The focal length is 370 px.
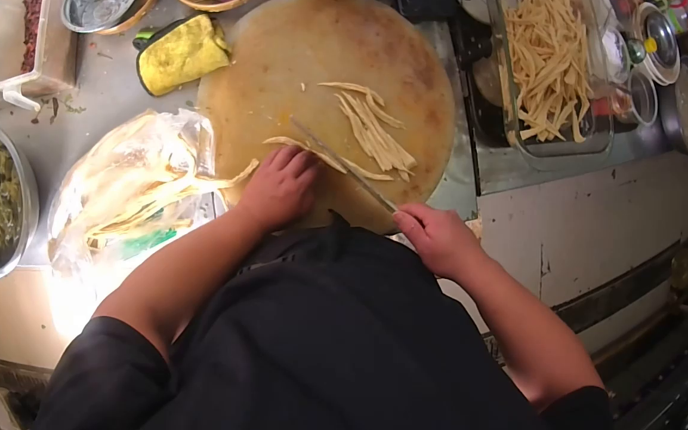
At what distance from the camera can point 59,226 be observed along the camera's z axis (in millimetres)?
488

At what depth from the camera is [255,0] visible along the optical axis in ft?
1.787

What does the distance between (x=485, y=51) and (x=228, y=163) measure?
1.469 ft

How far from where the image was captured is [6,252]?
1.516 ft

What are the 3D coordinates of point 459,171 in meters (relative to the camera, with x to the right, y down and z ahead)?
(0.211, -0.074, 0.641)

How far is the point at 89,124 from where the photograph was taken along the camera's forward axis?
1.717 ft

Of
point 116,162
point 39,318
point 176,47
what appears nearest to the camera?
point 116,162

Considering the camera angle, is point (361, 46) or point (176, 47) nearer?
point (176, 47)

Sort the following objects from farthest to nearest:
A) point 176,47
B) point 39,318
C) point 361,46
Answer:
point 39,318 → point 361,46 → point 176,47

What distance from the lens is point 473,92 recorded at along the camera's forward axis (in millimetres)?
614

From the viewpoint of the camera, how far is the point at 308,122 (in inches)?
22.30

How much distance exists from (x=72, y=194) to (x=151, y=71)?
24.5cm

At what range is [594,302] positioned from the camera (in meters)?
1.727

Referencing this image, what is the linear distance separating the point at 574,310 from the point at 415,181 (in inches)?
64.60

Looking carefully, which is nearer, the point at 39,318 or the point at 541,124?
the point at 541,124

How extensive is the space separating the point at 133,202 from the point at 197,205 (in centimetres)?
10.8

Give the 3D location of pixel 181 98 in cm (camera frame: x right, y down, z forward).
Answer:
(-26.9, -19.0, 54.6)

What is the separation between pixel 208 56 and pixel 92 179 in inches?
10.59

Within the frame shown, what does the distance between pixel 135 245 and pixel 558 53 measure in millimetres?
722

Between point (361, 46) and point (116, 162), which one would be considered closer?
point (116, 162)

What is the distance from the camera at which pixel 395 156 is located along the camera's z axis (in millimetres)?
587

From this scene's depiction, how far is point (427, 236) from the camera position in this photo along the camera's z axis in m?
0.451

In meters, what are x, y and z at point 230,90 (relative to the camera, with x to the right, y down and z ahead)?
(-0.179, -0.197, 0.540)
